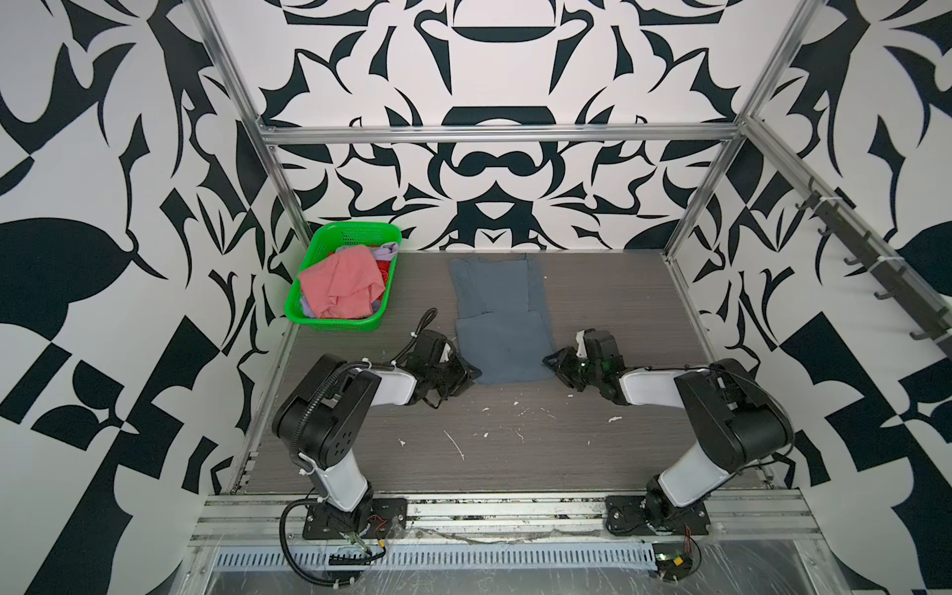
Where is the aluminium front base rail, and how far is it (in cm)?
(223, 517), 76.6 cm
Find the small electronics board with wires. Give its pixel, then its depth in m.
(671, 561), 0.714 m
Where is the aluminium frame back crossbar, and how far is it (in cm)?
(626, 128), 97.7 cm
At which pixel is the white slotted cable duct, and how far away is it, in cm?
(604, 554), 71.9 cm
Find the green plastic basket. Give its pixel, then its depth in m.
(329, 236), 1.175 m
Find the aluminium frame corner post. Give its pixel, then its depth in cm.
(810, 10), 74.3 cm
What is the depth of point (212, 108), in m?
0.813
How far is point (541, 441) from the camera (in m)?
0.859
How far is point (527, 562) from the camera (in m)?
0.711
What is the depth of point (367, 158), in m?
1.024
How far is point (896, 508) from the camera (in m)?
0.608
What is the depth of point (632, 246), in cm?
127.8
